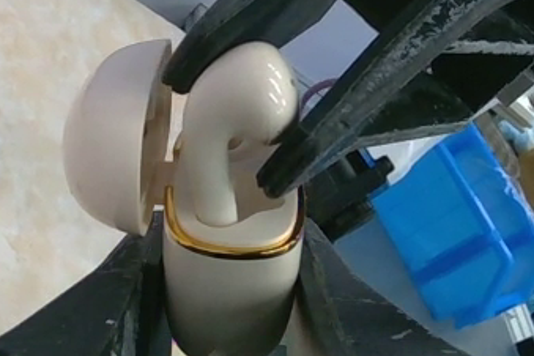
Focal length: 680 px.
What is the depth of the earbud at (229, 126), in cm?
9.7
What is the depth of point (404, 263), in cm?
77.0
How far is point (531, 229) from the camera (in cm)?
81.1
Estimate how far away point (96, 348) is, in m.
0.078
